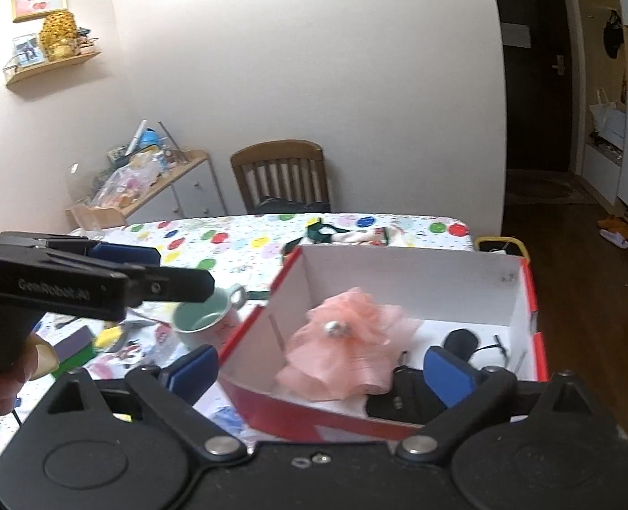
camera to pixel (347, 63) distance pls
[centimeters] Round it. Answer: about 106 centimeters
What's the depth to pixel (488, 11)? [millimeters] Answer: about 809 millimeters
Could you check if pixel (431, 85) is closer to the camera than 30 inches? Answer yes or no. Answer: no
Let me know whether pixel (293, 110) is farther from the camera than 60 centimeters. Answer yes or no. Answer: yes
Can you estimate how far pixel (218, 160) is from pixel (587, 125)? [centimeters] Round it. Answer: about 269 centimeters
